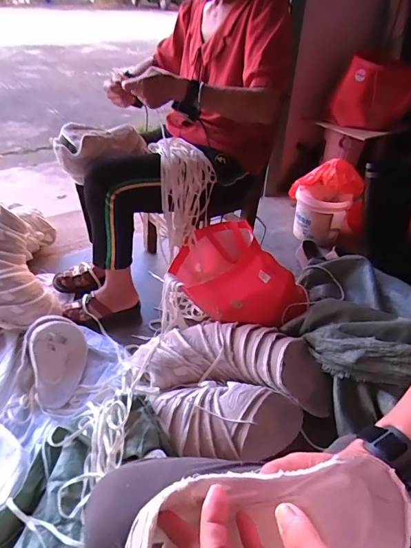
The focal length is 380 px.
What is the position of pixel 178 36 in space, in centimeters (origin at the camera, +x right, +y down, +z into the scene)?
(-7.6, -67.4, 109.4)

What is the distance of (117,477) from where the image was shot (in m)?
0.398

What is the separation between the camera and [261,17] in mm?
871

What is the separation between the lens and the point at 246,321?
101.4cm

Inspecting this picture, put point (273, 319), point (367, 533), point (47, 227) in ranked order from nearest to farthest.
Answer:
1. point (367, 533)
2. point (273, 319)
3. point (47, 227)

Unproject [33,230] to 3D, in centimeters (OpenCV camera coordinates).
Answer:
(-58.9, -15.0, 131.6)

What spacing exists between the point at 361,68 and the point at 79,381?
1387mm

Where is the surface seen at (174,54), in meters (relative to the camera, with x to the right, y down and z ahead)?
(-0.090, -0.645, 1.133)

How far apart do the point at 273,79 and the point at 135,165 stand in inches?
14.67

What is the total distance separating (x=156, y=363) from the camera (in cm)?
87.1

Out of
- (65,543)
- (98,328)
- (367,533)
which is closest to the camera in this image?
(367,533)

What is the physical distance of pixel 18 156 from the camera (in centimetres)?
248.9

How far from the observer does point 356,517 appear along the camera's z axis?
12.28 inches

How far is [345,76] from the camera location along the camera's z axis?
4.671 ft

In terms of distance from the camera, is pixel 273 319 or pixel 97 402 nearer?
pixel 97 402

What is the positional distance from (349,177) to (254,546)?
4.250ft

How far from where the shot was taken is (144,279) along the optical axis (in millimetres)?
1370

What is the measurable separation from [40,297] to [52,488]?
50.4 centimetres

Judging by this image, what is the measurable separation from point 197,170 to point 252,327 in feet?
1.409

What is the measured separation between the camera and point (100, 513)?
373mm

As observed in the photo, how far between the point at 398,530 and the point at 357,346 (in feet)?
1.866

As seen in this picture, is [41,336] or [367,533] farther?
[41,336]

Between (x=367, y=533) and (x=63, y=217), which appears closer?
(x=367, y=533)
